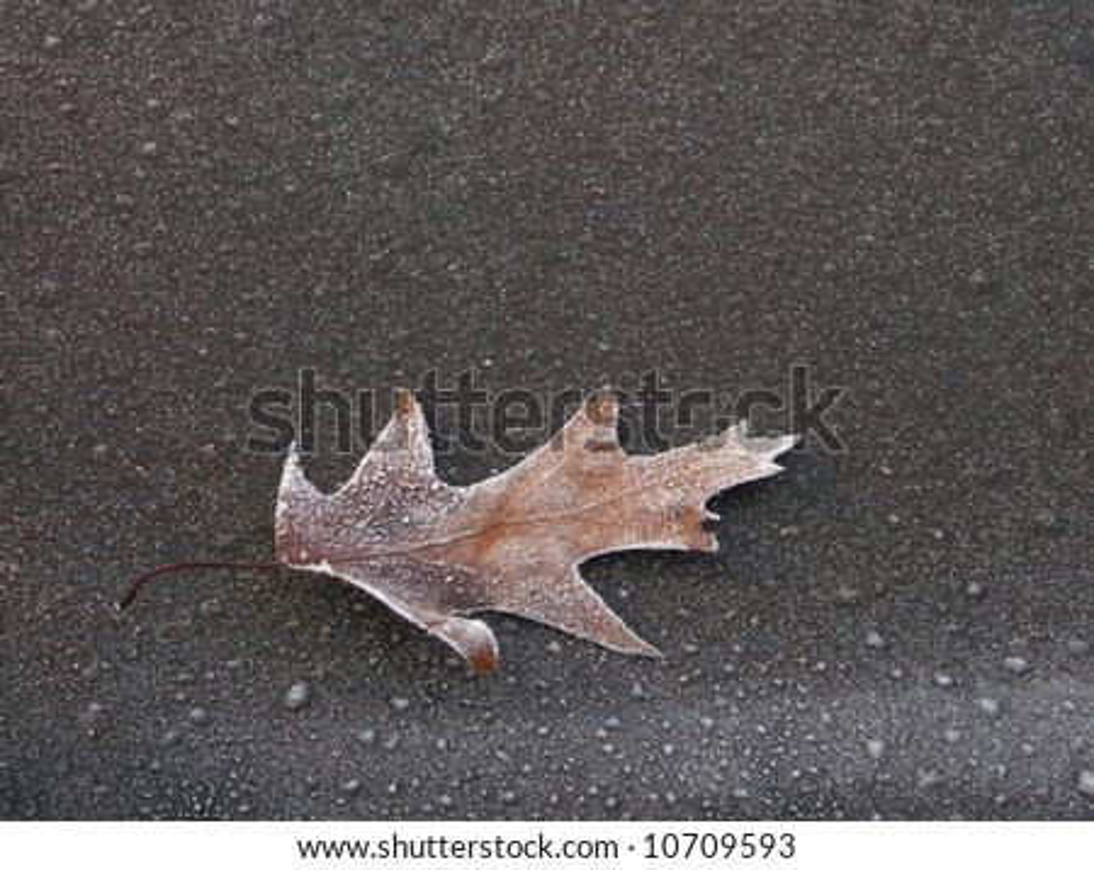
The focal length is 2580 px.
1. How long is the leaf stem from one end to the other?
approx. 3.8 cm
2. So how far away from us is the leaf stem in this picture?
approx. 62.5 cm
